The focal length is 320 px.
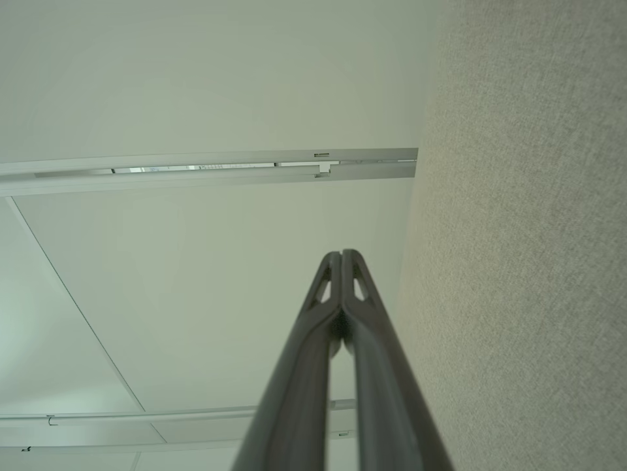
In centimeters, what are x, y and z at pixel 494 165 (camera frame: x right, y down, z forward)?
(13.2, -5.1, 22.8)

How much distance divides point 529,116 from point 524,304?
11.8cm

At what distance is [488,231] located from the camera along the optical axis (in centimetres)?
23.8

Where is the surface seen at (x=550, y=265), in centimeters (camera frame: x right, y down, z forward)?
(13.4, 1.7, 17.5)

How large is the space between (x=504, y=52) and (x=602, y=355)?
0.196 meters

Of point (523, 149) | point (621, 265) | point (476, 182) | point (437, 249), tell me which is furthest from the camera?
point (437, 249)

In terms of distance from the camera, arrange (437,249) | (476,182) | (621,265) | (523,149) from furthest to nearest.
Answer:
(437,249)
(476,182)
(523,149)
(621,265)

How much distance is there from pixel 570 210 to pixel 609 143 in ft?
0.124

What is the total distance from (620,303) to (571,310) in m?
0.028

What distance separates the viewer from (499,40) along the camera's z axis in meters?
0.218

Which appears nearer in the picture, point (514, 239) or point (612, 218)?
point (612, 218)

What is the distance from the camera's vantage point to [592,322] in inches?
5.86

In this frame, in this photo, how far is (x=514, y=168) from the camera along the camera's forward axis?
0.204 m

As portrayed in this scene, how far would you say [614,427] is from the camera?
0.139 meters

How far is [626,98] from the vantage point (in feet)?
0.416

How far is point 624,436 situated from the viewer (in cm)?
13.4

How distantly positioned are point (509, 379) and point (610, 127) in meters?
0.172

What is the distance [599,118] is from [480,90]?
12.1cm

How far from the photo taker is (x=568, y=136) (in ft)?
0.521

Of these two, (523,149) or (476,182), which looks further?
(476,182)

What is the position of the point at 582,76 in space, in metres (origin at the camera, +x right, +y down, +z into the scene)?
(0.133, -0.078, 0.148)

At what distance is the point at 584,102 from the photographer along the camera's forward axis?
148 millimetres

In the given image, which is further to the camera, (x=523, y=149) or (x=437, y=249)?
(x=437, y=249)
